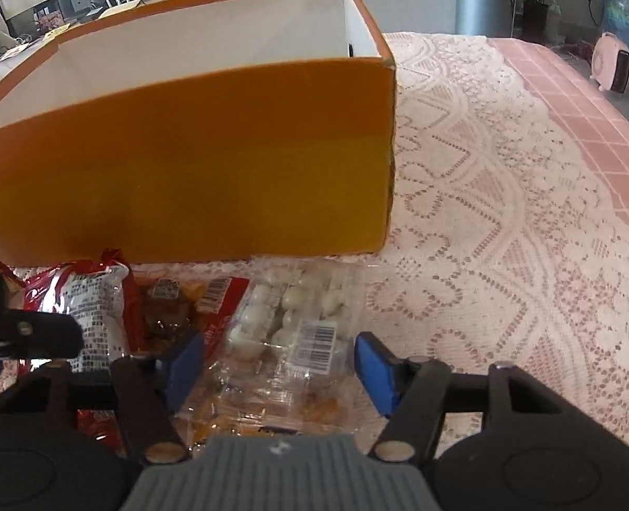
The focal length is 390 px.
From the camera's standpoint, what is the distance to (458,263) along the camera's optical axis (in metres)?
0.21

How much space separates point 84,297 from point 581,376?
249 millimetres

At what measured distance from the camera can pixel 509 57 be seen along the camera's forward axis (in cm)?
40.8

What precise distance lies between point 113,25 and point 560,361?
1.412 ft

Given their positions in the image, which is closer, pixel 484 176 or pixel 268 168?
pixel 268 168

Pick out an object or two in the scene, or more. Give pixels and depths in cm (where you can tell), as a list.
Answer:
- lace cloth (495,209)
- orange box (182,167): 17.1 cm

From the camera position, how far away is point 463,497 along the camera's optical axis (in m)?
0.05

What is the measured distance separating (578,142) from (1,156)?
17.04 inches

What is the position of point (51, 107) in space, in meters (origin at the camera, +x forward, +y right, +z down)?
(0.293, -0.249, -0.143)

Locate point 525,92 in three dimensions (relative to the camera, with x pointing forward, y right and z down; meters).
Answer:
(0.346, 0.227, -0.170)

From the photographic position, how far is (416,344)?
0.18m

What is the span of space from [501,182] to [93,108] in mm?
257

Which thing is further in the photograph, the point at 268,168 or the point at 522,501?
the point at 268,168

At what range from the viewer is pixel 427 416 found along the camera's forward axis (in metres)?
0.07

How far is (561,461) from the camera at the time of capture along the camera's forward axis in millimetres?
52

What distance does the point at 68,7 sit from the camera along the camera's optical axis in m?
1.39

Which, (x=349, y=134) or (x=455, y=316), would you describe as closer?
(x=349, y=134)

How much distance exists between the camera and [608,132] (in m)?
0.30
